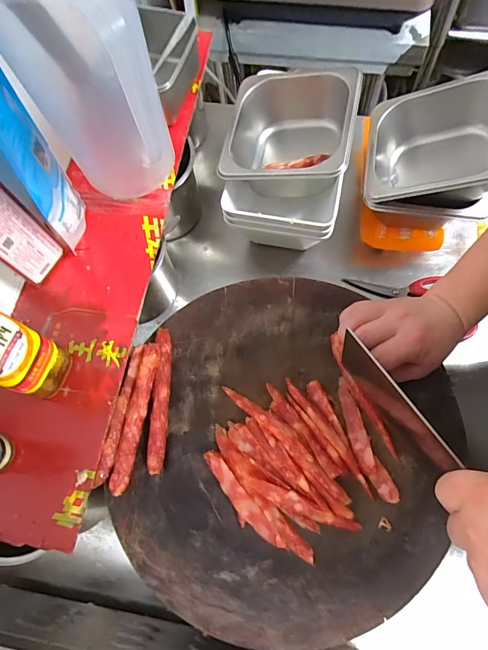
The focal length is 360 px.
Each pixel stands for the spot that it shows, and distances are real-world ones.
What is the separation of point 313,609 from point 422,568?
0.371 feet

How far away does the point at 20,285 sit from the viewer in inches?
17.74

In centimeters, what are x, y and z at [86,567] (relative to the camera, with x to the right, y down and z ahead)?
(-19.7, 31.1, 43.4)

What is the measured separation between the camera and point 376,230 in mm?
521

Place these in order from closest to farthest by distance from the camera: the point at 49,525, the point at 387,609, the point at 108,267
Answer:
the point at 387,609
the point at 49,525
the point at 108,267

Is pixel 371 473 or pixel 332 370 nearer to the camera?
pixel 371 473

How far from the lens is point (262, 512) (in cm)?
33.2

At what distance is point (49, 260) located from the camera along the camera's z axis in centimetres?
44.4

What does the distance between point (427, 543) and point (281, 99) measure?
1.906 feet

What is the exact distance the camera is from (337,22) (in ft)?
2.408

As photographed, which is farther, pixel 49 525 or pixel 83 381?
pixel 83 381

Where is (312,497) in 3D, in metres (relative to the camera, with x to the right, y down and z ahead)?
(0.067, 0.172, 0.331)

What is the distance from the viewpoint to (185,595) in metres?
0.323

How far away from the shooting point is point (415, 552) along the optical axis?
1.041 feet

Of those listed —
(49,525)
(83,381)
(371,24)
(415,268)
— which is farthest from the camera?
(371,24)

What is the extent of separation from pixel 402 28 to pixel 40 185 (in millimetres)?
735

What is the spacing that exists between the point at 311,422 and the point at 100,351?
24.4 centimetres

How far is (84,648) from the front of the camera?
29.8 centimetres

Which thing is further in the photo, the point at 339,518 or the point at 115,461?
the point at 115,461

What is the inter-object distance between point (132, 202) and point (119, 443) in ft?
0.977

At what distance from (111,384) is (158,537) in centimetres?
16.6

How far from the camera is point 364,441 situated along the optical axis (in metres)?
0.358

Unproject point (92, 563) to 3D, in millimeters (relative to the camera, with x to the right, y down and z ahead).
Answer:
(-191, 307, 437)
